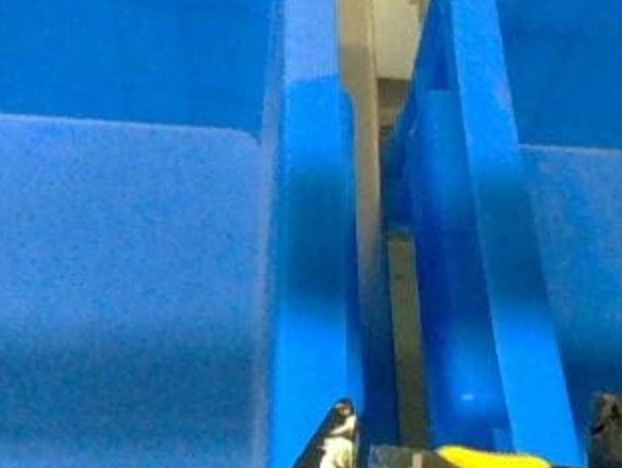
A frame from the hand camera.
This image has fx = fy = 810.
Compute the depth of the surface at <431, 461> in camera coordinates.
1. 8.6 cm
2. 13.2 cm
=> 1
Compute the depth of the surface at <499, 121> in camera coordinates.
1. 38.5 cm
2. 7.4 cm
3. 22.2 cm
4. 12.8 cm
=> 3
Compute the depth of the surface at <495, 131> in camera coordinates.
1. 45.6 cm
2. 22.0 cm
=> 2
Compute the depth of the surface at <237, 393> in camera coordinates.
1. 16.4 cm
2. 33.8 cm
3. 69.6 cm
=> 2
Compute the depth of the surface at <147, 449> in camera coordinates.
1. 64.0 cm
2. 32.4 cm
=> 2
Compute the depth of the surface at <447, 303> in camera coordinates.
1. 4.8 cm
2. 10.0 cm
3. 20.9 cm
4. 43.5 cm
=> 3
